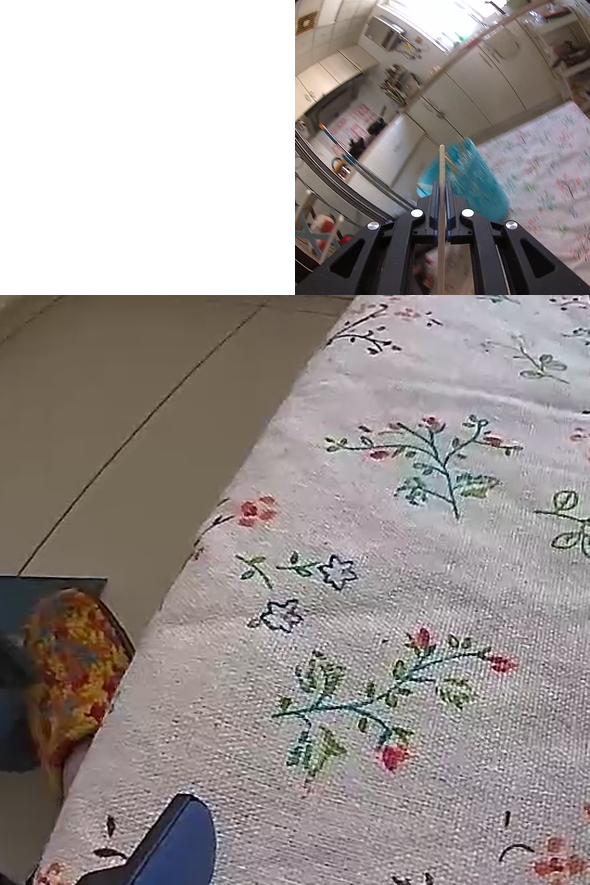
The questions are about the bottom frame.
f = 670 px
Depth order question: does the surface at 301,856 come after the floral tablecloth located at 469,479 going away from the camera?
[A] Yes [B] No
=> [B] No
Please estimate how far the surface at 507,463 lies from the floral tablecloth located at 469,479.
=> 15 millimeters
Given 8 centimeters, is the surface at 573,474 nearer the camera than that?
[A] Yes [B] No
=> [B] No
